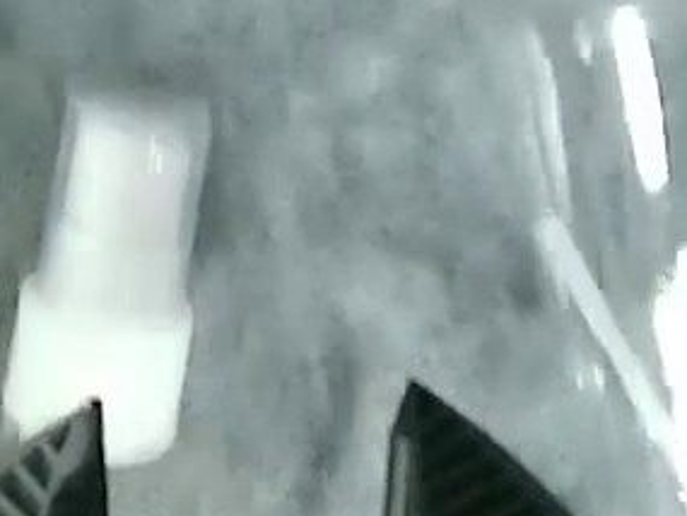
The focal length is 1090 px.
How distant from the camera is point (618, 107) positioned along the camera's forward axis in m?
0.161

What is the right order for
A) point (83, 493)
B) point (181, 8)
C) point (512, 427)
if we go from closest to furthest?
point (83, 493)
point (181, 8)
point (512, 427)

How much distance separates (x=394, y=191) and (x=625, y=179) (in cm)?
3.4

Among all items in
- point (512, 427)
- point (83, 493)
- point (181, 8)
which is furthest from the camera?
point (512, 427)

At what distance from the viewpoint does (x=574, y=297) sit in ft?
0.564

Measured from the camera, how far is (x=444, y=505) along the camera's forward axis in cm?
11.1

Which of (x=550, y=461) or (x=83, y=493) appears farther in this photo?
(x=550, y=461)

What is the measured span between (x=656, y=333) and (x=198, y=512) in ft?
0.260

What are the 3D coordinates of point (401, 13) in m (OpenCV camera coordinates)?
(0.008, -0.033, 0.152)

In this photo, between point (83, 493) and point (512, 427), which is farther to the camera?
point (512, 427)

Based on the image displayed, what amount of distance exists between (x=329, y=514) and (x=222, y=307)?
0.141 ft

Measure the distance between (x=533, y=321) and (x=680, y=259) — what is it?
0.076ft

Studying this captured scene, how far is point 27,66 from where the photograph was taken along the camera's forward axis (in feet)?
0.490

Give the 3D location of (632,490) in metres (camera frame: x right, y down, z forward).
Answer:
(0.047, 0.039, 0.187)

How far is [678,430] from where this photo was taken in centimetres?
18.3

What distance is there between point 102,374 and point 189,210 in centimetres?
2.7

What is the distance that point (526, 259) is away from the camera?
16.8 centimetres

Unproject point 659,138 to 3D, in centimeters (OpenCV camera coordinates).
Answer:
(4.5, -1.7, 16.4)

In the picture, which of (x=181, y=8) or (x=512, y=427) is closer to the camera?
(x=181, y=8)

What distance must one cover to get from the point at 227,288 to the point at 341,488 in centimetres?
4.1

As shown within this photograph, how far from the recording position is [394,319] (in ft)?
0.555

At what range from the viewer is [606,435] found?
18.2 cm

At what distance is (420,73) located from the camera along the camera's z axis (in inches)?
6.12
